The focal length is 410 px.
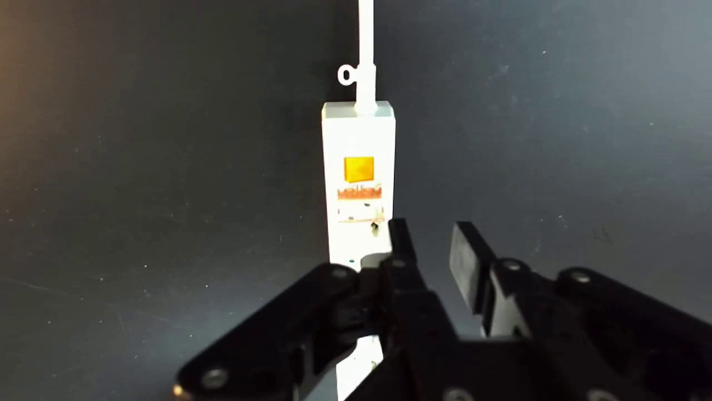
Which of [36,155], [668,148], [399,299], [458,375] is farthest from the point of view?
[668,148]

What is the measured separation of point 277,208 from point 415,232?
0.413 feet

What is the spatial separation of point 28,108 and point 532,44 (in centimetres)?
36.7

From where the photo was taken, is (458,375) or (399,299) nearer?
(458,375)

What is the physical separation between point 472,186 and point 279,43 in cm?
19.3

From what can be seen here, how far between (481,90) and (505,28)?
0.145 feet

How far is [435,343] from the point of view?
8.5cm

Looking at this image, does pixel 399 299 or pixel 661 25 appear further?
pixel 661 25

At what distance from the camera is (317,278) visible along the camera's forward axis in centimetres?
11.7

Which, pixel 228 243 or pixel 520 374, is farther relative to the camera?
pixel 228 243

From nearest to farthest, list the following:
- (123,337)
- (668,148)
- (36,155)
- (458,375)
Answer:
1. (458,375)
2. (36,155)
3. (668,148)
4. (123,337)

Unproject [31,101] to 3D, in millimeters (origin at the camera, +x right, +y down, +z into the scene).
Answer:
(-236, -73, 295)

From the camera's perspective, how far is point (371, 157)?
29.5 centimetres

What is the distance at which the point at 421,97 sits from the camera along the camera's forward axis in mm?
308

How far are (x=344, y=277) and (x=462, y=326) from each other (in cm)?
36.1

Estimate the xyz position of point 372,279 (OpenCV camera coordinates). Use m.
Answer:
(0.004, 0.024, 0.125)

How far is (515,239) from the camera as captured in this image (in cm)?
38.3

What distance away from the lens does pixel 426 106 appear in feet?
1.022

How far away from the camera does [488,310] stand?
13.4 cm

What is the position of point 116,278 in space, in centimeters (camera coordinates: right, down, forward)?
(-22.6, 7.1, 38.2)

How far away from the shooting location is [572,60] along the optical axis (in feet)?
0.983

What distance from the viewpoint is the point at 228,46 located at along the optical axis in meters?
0.282

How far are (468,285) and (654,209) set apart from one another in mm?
321
